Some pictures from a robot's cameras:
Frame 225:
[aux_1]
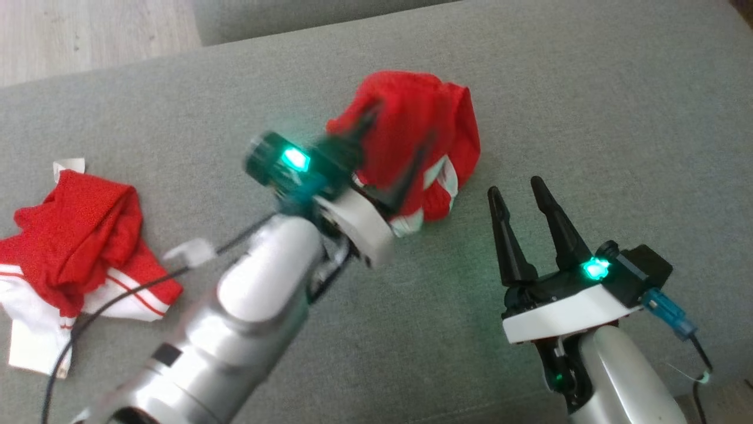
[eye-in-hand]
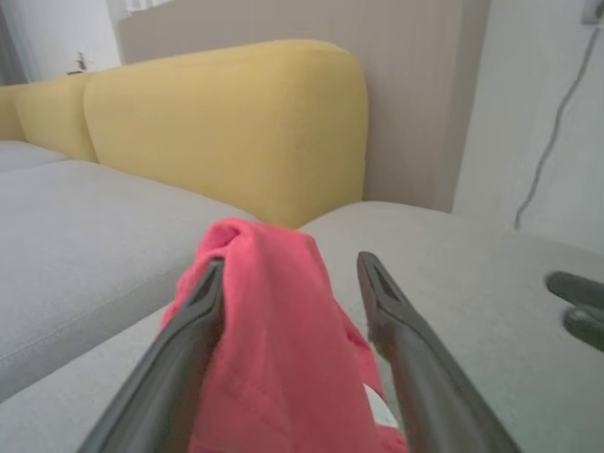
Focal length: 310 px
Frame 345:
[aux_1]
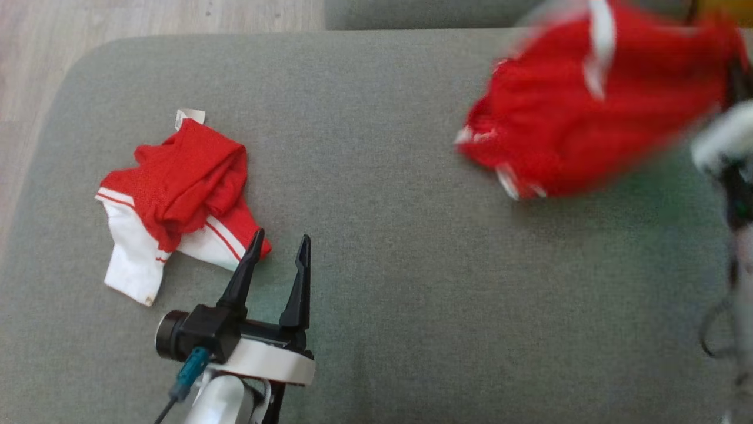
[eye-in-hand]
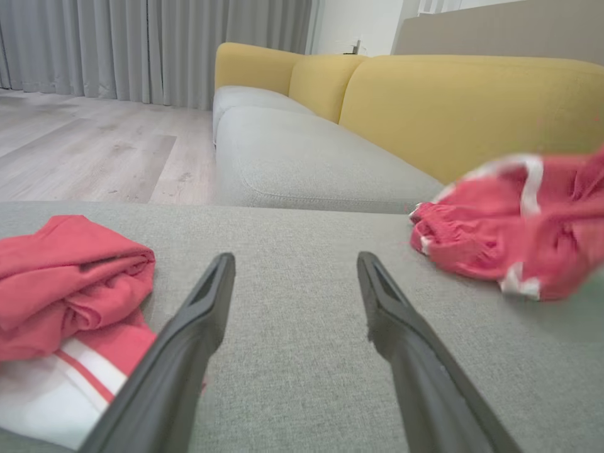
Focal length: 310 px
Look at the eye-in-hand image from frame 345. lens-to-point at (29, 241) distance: 19.0 cm
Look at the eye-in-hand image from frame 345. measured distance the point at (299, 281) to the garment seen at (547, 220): 23.0 cm
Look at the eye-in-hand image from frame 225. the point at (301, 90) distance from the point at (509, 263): 46.5 cm
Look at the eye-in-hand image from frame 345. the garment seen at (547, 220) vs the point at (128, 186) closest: the garment seen at (547, 220)
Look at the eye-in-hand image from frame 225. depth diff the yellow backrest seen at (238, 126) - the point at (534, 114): -12.0 cm
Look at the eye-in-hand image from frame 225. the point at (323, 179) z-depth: 70.0 cm
